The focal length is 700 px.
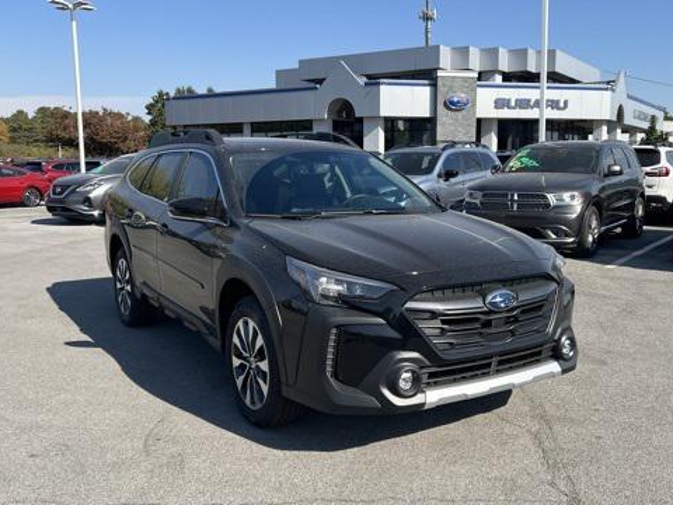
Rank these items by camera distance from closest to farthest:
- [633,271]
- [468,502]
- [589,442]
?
[468,502] < [589,442] < [633,271]

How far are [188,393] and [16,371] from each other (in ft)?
5.15

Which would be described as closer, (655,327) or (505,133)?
(655,327)

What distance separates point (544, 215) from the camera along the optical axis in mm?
9906

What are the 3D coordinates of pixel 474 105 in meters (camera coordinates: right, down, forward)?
(7.79, -8.26, 39.24)

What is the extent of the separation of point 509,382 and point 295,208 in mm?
1835

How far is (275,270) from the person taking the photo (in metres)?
3.90

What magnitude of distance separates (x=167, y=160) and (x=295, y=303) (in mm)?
2850

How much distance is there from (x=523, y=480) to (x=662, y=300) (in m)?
4.84

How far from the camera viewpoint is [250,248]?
4.19 metres

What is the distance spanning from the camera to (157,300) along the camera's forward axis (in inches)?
233

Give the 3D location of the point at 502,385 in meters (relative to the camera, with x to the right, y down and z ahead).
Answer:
(0.89, 0.71, 3.74)

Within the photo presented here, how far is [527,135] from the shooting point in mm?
43038

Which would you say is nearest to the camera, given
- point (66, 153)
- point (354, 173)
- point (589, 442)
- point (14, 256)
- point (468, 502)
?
point (468, 502)

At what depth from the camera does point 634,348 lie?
227 inches

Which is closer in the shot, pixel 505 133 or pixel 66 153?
pixel 505 133

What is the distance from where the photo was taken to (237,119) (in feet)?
150

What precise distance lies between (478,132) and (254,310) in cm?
3930

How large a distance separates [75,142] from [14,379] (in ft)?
216

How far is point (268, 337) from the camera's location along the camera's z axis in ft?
12.9

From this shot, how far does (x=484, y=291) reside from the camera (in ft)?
12.2

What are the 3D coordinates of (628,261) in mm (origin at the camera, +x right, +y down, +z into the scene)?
(4323, 135, 10164)

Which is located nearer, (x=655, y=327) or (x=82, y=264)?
(x=655, y=327)
